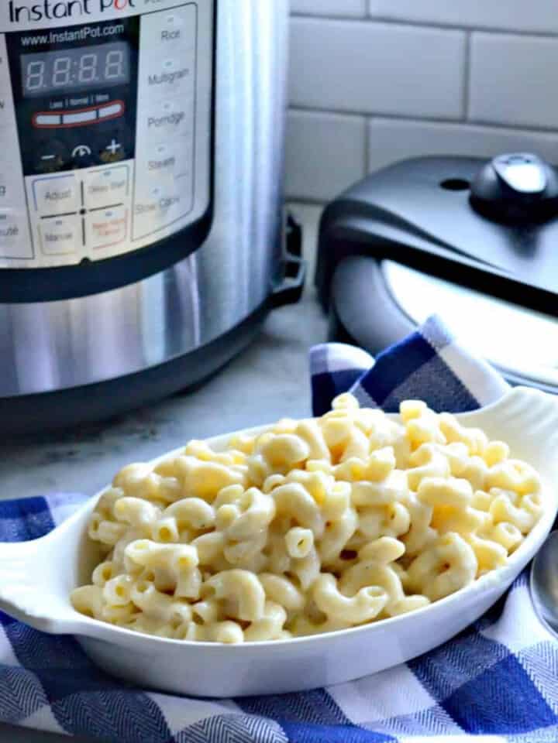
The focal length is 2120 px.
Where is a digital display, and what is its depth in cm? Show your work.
Position in the image: (75, 70)
Edges: (22, 78), (129, 61)
Span in pixels = sqrt((129 - 22)^2 + (78 - 61)^2) = 108 px
True span ≈ 4.9 cm
Depth = focal length * true span / span in pixels = 2120 * 4.9 / 108 = 96.2 cm
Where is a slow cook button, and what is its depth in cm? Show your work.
Position in the image: (161, 209)
Edges: (134, 228), (191, 189)
Span in pixels = sqrt((191 - 134)^2 + (228 - 189)^2) = 69 px
True span ≈ 3.3 cm
Depth = focal length * true span / span in pixels = 2120 * 3.3 / 69 = 101.4 cm
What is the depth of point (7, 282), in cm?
100.1
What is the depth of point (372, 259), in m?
1.16
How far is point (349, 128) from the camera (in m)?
1.34
